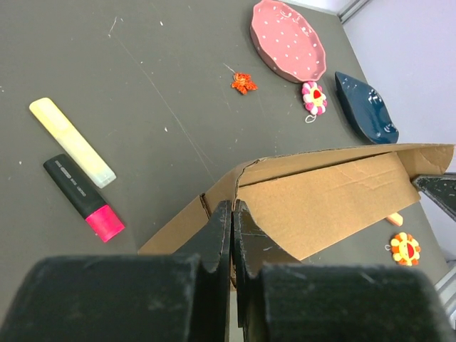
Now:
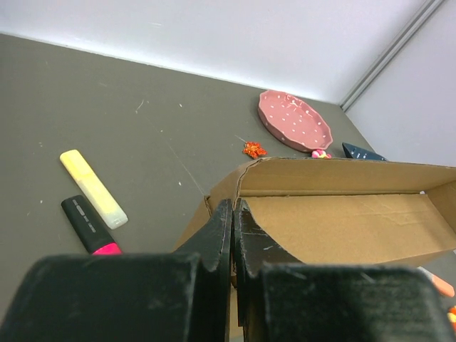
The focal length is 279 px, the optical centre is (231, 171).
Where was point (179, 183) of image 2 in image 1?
[165, 129]
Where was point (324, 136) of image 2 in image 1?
[318, 62]
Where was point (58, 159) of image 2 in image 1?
[27, 109]
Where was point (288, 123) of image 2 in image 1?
[282, 46]
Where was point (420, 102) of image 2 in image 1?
[426, 26]
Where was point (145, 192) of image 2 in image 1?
[131, 143]
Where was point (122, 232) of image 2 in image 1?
[112, 189]
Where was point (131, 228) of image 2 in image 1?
[120, 184]
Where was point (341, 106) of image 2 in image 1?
[340, 16]
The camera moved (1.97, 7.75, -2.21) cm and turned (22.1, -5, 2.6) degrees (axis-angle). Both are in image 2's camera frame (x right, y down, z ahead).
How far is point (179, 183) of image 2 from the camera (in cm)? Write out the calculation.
Same point in image 1: (165, 129)
Lens distortion: small
With the camera's turn undone = (165, 129) rotated by (-22.1, 5, -2.6) degrees = (190, 241)
Disparity in y = 241 − 183 = 58 px
Pixels from centre = 241 − 171 = 70 px
Depth = (focal length × move down − pixels from centre × move ahead) ÷ disparity = (279 × 7.75 − 70 × (-2.21)) ÷ 58 = (2162.25 − (-154.7)) ÷ 58 = 2316.95 ÷ 58 = 39.9 cm
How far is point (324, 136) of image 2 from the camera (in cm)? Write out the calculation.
Same point in image 1: (318, 62)
Lens distortion: small
With the camera's turn undone = (318, 62) rotated by (-22.1, 5, -2.6) degrees = (336, 169)
Disparity in y = 169 − 136 = 33 px
Pixels from centre = 169 − 171 = -2 px
Depth = (focal length × move down − pixels from centre × move ahead) ÷ disparity = (279 × 7.75 − (-2) × (-2.21)) ÷ 33 = (2162.25 − 4.42) ÷ 33 = 2157.83 ÷ 33 = 65.4 cm
